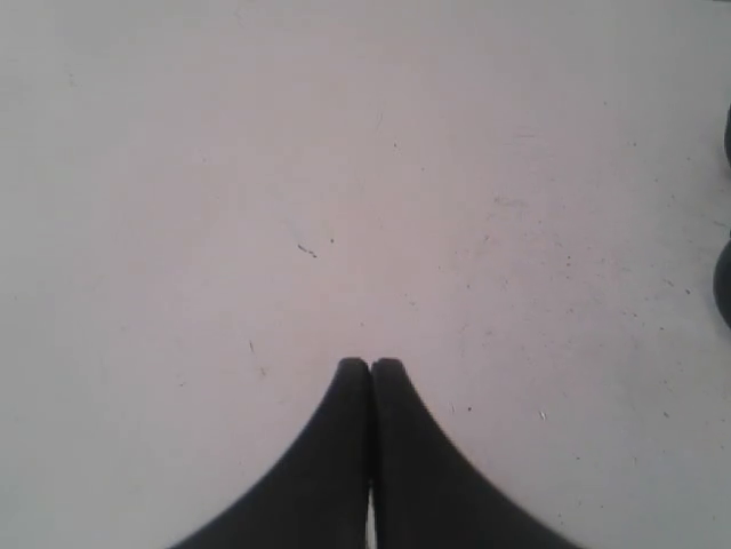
Camera-to-point (179, 236) range (centimetres)?
31.2 cm, roughly.

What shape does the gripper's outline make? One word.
Triangle

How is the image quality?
Soft and slightly blurry

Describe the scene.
A pale, slightly pinkish surface with small dark marks and scuffs fills most of the view. A dark two-fingered gripper points up from the bottom edge. Two dark, curved shapes are partly visible at the right edge.

